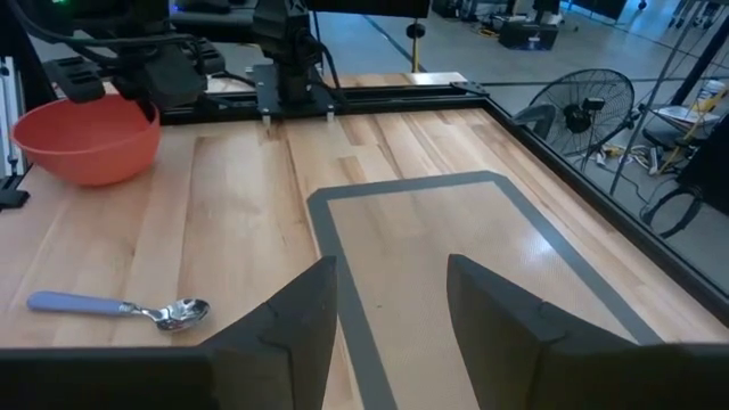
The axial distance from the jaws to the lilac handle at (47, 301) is 18.0 cm.
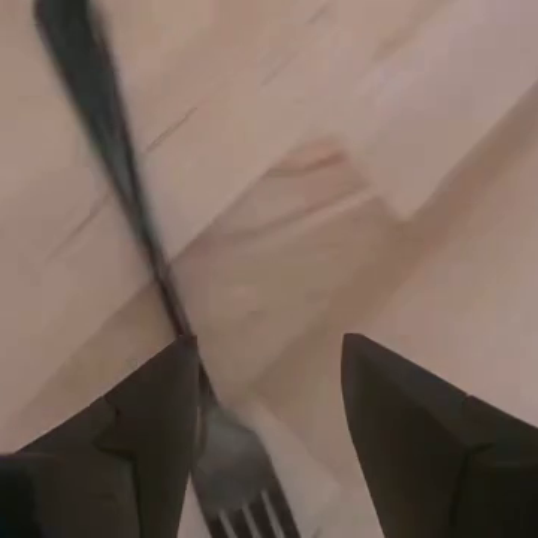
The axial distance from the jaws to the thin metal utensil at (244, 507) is 2.1 cm.
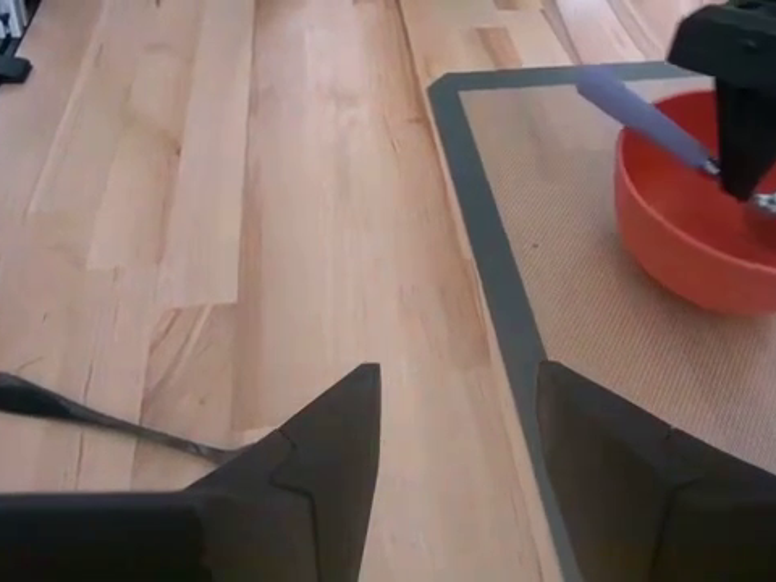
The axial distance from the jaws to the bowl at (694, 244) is 14.4 cm.
